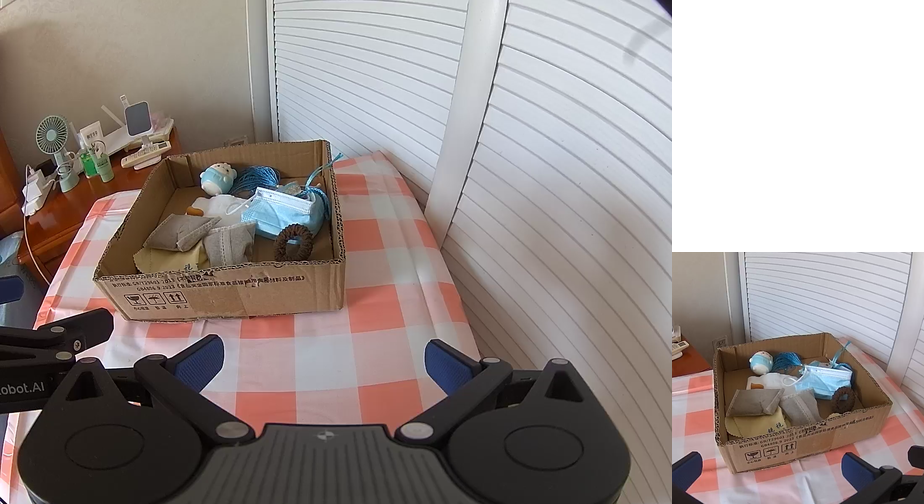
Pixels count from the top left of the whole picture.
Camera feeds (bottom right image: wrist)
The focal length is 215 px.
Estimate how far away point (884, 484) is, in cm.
7.6
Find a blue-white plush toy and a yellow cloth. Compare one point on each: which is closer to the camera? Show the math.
Blue-white plush toy: at (762, 361), depth: about 41.6 cm
Yellow cloth: at (756, 426), depth: about 33.1 cm
Depths: 33.1 < 41.6
Answer: yellow cloth
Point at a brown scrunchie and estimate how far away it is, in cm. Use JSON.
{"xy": [843, 398], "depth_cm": 34.6}
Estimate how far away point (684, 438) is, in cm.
35.2
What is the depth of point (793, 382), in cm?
40.8
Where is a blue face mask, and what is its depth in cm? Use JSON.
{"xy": [825, 380], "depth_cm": 37.2}
